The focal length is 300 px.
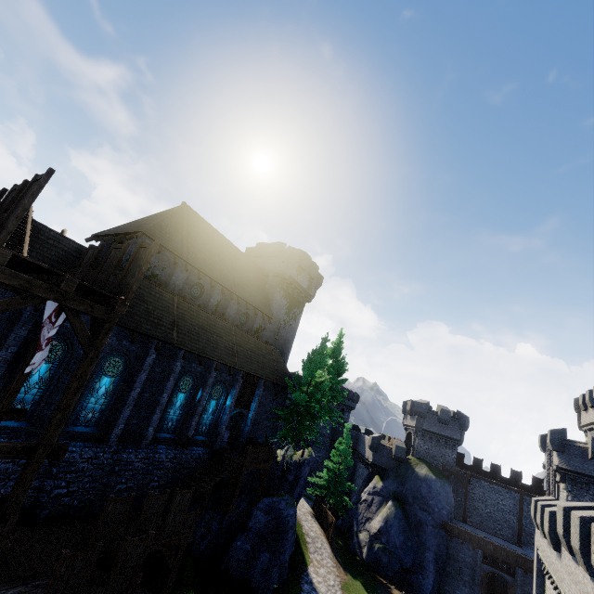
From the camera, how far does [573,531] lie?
11836mm

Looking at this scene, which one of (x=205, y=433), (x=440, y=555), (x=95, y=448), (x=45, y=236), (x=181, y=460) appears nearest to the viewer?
(x=45, y=236)

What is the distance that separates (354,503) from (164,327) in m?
35.1

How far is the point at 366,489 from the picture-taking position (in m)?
36.2

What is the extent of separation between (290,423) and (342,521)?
19.9m

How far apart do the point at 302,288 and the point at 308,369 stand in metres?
11.3

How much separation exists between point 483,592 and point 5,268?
138ft

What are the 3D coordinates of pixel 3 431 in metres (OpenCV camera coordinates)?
(-12.21, 5.57, 12.34)

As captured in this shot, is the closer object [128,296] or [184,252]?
[128,296]

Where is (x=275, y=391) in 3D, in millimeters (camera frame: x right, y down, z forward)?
(-2046, 8837, 27859)

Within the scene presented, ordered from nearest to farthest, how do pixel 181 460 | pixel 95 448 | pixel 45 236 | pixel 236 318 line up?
pixel 45 236
pixel 95 448
pixel 181 460
pixel 236 318

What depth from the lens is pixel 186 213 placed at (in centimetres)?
2483

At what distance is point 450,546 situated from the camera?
1180 inches

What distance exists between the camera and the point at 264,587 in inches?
809

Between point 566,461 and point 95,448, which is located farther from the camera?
point 566,461

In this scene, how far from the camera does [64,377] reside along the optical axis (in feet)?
45.9

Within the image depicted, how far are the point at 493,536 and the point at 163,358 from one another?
37.8 meters

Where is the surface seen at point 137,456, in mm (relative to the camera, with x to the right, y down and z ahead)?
(-8910, 8910, 16625)

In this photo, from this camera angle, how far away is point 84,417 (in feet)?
48.8

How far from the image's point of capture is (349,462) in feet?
120

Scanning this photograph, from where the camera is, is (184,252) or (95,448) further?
(184,252)

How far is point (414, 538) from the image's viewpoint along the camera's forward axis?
30.3m

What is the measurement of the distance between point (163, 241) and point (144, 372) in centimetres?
887
